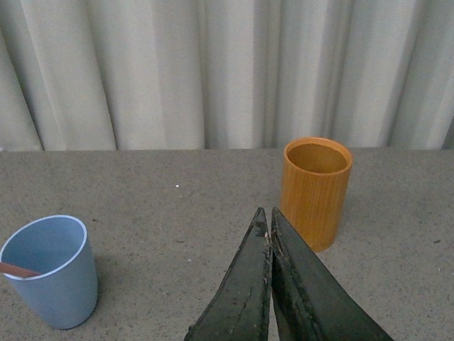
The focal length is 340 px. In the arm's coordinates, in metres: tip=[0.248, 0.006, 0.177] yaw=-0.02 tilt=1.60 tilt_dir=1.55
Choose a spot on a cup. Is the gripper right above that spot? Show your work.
Cup: pixel (52, 246)
Where the gripper would land: below the image
Gap right in the image: about -0.209 m
Gap up in the image: about 0.191 m
Image right, in the arm's axes = (cos(yaw), sin(yaw)) = (cos(-0.02), sin(-0.02)) = (1.000, -0.020)
Image up, in the arm's axes = (-sin(yaw), cos(yaw)) = (0.020, 1.000)
Move = gap right * image right + gap up * image up = -0.209 * (1.000, -0.020) + 0.191 * (0.020, 1.000) = (-0.205, 0.195) m
Goal = tip + move = (0.248, 0.006) + (-0.205, 0.195) = (0.043, 0.201) m
Distance to move = sqrt((-0.205)^2 + 0.195^2) = 0.283 m
Lined up (within 0.02 m)? 0.283 >= 0.02, so no
